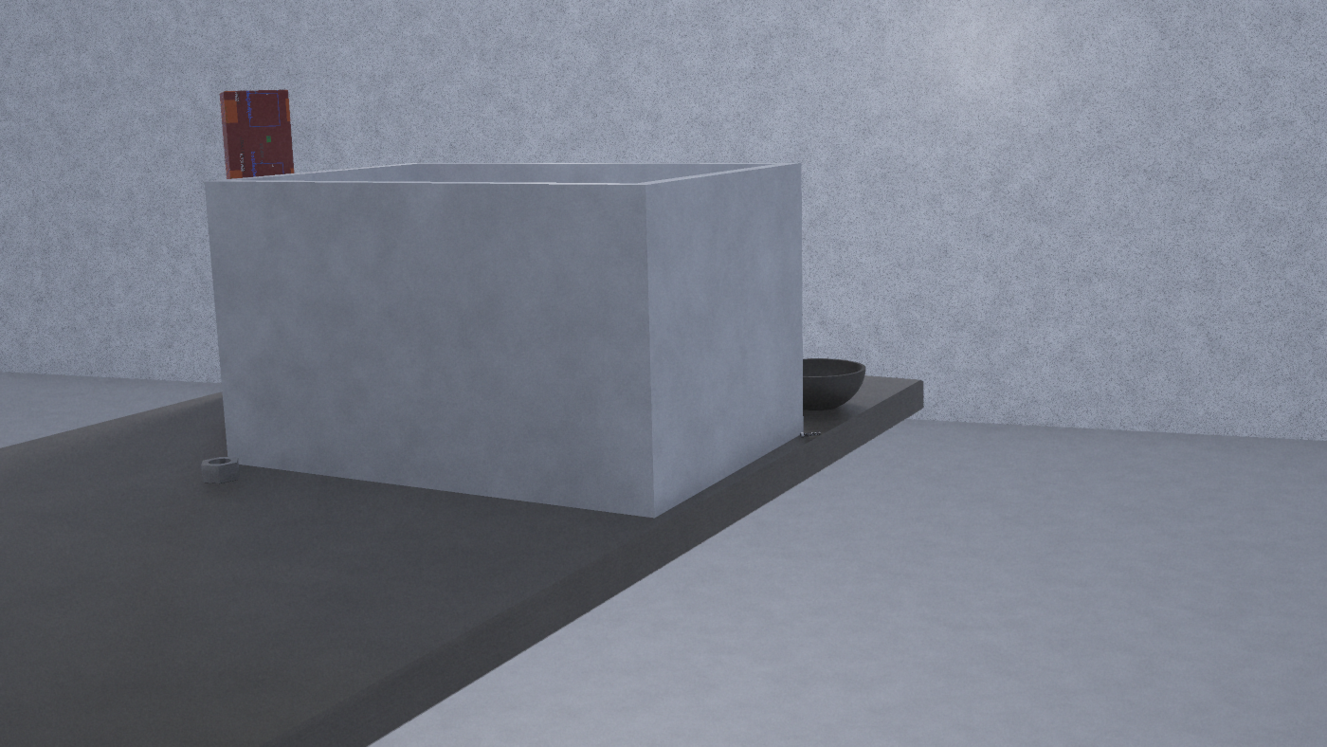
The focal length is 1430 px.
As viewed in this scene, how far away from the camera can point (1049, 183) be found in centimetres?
406.7

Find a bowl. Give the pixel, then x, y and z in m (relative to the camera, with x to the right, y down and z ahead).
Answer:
(829, 387), at (0.143, 0.012, 1.233)

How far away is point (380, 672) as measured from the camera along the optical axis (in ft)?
2.321

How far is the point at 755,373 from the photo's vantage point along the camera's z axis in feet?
3.561

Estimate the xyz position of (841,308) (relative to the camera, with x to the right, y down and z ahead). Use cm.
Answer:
(53.8, -19.6, 434.0)

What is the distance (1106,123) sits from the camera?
3986 mm

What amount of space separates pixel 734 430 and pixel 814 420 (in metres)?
0.182

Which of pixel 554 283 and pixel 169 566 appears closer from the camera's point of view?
pixel 169 566

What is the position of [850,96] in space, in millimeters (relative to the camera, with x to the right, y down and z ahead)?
(549, -814, 4209)

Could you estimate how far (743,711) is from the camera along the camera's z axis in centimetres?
232.1

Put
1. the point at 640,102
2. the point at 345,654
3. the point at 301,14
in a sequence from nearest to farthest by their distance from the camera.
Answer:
1. the point at 345,654
2. the point at 640,102
3. the point at 301,14

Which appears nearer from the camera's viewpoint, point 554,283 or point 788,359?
point 554,283

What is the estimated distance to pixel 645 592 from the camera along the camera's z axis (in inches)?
113.51

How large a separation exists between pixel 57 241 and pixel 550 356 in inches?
190.96

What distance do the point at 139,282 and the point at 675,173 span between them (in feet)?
14.613

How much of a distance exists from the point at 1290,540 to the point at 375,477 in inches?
102.16

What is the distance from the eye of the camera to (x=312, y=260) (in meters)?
1.051

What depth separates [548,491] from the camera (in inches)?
38.97
